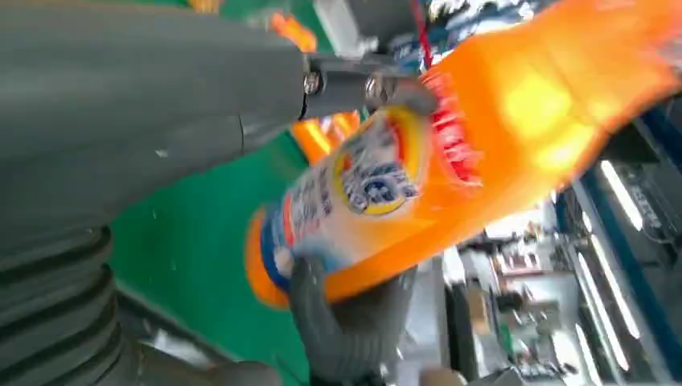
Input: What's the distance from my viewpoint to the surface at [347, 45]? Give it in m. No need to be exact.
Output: About 1.05 m.
